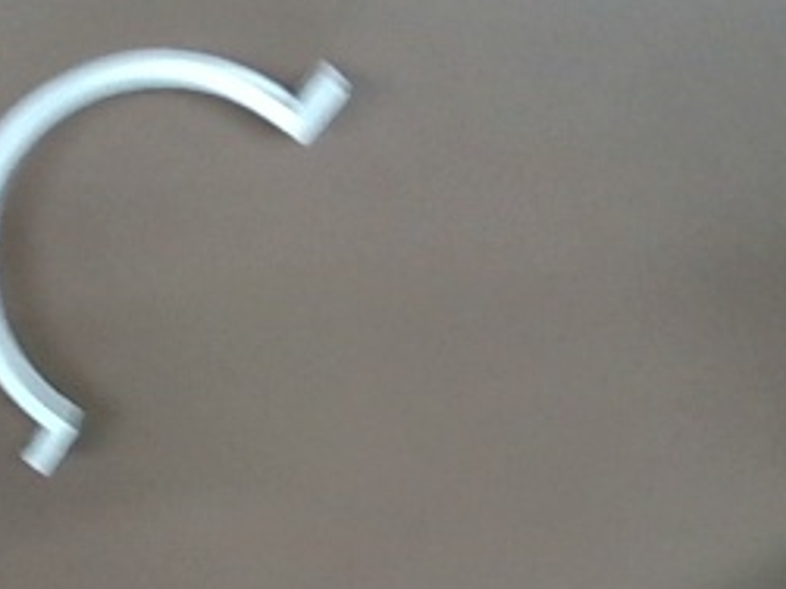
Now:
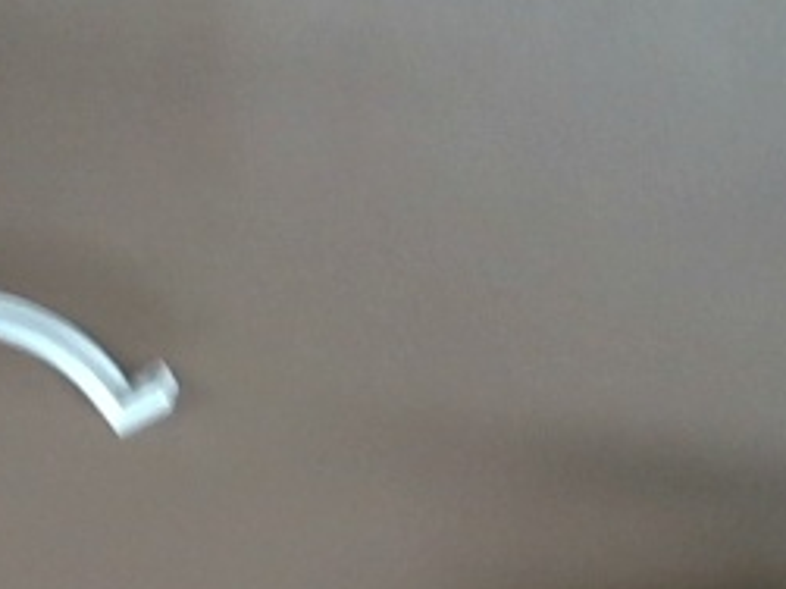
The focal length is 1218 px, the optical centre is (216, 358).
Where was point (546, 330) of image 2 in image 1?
out of view
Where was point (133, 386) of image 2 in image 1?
[300, 96]
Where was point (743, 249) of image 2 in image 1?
out of view
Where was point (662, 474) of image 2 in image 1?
out of view
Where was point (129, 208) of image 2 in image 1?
out of view
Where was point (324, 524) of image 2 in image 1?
[547, 179]
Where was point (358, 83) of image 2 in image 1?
out of view
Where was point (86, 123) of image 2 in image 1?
out of view
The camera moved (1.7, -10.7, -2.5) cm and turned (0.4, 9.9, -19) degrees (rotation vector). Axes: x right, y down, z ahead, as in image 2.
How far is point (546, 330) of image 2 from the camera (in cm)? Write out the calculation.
Same point in image 1: out of view, so can't triangulate
Estimated depth ≈ 49.9 cm
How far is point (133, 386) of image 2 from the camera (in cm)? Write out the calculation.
Same point in image 1: (300, 96)
Lens distortion: small
With the camera's turn undone = (300, 96) rotated by (-0.4, -9.9, 19) degrees = (172, 112)
Parallax in y = 112 - 386 = -274 px
Pixels from centre = 112 - 358 = -246 px
Depth = (focal length × move down - pixels from centre × move ahead) / parallax = (1218 × (-10.7) - (-246) × (-2.5)) / (-274) = (-13032.6 - 615) / (-274) = -13647.6 / (-274) = 49.8 cm
